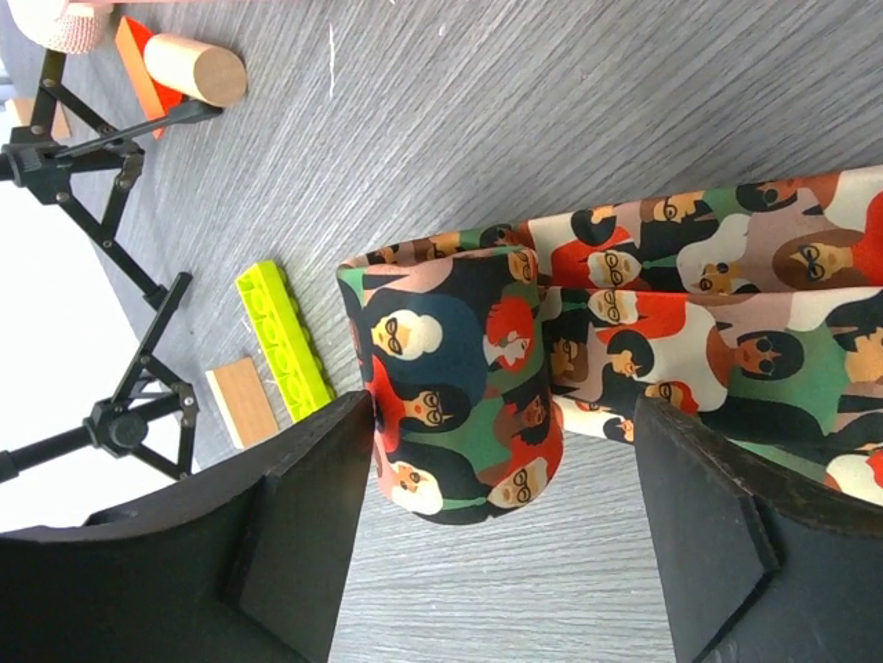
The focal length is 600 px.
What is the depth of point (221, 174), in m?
0.31
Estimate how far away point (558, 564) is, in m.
0.23
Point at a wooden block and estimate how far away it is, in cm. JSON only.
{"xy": [233, 380], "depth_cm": 35.5}
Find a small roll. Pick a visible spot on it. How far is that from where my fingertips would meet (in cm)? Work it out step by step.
Where the fingertips would meet: at (499, 406), depth ≈ 14.9 cm
Small roll: at (196, 68), depth ≈ 24.8 cm
Ahead = object depth - fingertip depth = 24.8 - 14.9 = 9.9 cm
Right of the fingertips ≈ -12.9 cm
Down from the fingertips ≈ -12.9 cm
Distance = √(ahead² + right² + down²) = √(9.9² + (-12.9)² + (-12.9)²) = 20.8 cm
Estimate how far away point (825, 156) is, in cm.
12.2
